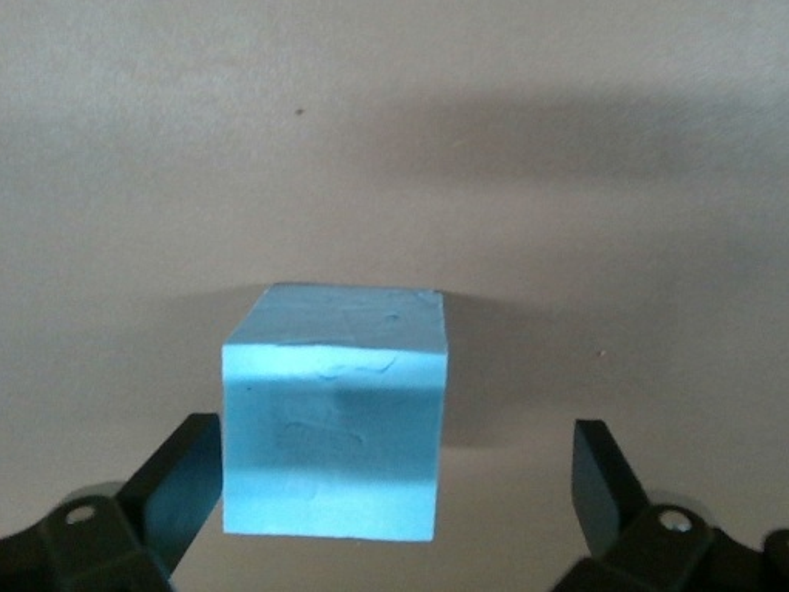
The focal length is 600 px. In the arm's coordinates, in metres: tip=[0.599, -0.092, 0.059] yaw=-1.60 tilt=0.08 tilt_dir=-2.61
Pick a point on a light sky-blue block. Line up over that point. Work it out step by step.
Light sky-blue block: pixel (335, 415)
Going straight down, the gripper lands at: (398, 448)
Error right in the picture ~ -0.016 m
Error up in the picture ~ 0.011 m
Picture right, in the arm's axes = (cos(yaw), sin(yaw)) = (cos(-1.60), sin(-1.60)) = (-0.029, -1.000)
Picture up, in the arm's axes = (-sin(yaw), cos(yaw)) = (1.000, -0.029)
Move = error right * picture right + error up * picture up = -0.016 * (-0.029, -1.000) + 0.011 * (1.000, -0.029) = (0.011, 0.016) m
New position = tip + move = (0.599, -0.092) + (0.011, 0.016) = (0.610, -0.076) m
Length of the move = sqrt(0.011**2 + 0.016**2) = 0.019 m
Already lined up (within 0.02 m)? 0.019 < 0.02, so yes
